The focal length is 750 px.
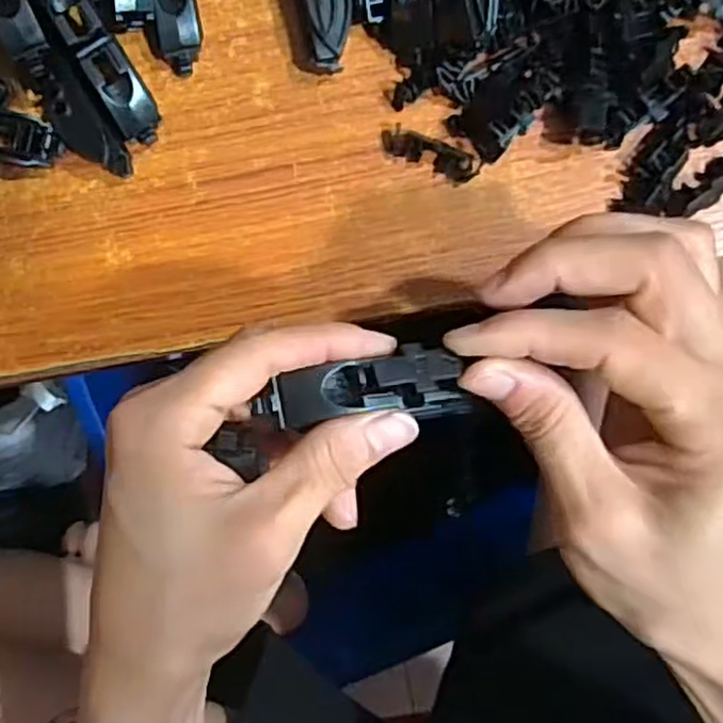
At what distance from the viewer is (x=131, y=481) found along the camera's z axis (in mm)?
193

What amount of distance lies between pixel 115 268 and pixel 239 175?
0.200ft

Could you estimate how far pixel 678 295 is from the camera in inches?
8.27

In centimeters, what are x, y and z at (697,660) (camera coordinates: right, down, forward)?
(9.2, 8.4, 24.6)

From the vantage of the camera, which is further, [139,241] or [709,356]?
[139,241]

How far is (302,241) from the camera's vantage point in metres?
0.288

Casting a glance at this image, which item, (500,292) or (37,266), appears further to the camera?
(37,266)

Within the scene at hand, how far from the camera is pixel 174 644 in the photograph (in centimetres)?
19.7

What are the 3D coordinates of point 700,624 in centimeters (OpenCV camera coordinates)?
(8.9, 7.1, 23.5)

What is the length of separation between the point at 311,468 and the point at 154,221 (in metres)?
0.132

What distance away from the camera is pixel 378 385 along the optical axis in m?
0.209

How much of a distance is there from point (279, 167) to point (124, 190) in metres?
0.063

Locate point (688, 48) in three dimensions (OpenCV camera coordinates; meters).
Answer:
(0.118, -0.119, 0.300)

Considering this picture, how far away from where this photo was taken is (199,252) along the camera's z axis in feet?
0.933

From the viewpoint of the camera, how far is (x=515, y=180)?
29.4 centimetres

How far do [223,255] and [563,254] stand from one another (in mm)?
131

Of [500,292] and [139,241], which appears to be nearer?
[500,292]

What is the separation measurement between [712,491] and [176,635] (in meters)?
0.139

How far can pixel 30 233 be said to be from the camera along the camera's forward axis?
279 millimetres

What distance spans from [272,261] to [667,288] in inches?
5.41

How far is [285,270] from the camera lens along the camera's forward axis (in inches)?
11.31
